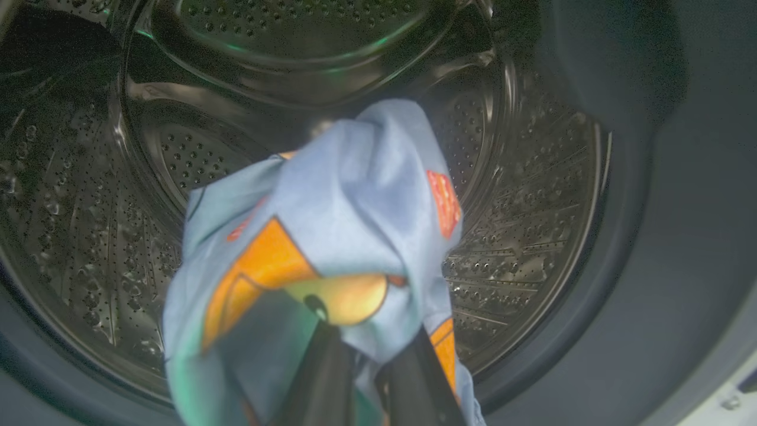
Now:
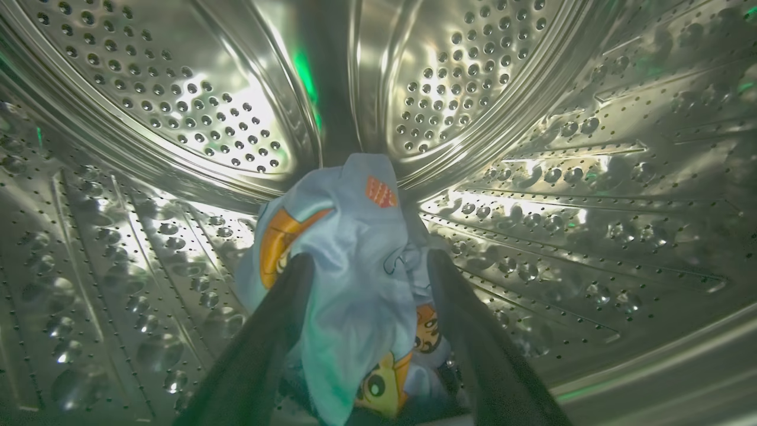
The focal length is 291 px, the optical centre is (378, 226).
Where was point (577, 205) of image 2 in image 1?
[477, 288]
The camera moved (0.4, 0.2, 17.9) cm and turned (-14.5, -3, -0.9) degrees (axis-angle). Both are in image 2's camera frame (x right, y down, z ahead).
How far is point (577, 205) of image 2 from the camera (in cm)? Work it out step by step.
Same point in image 1: (477, 288)
Lens distortion: small
Corrected for the turn = (477, 288) rotated by (14.5, 3, 0.9) degrees = (492, 216)
Disparity in x = 492 - 577 = -85 px
Pixels from centre = 492 - 378 = 114 px
Depth = (focal length * move right - pixels from centre * move ahead) / disparity = (291 * 0.4 - 114 * 17.9) / (-85) = (116.4 - 2040.6) / (-85) = -1924.2 / (-85) = 22.6 cm
